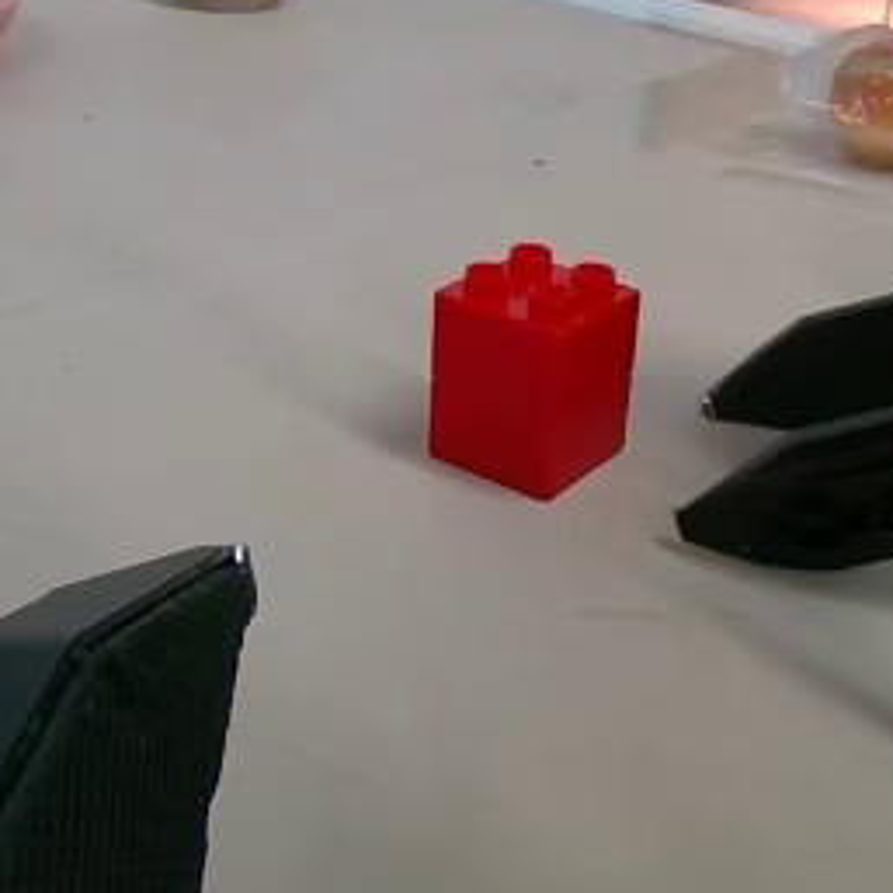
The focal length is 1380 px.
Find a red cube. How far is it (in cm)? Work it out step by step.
Position in the image: (529, 370)
Edge pixels: (528, 494), (538, 244)
Size in the image = √((538 − 528)² + (494 − 244)²) = 250 px
Actual size ≈ 5.1 cm
Depth = focal length × actual size ÷ size in the image = 1380 × 5.1 ÷ 250 = 28.2 cm
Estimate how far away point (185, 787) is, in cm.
8.7
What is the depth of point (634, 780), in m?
0.208
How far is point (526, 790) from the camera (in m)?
0.204
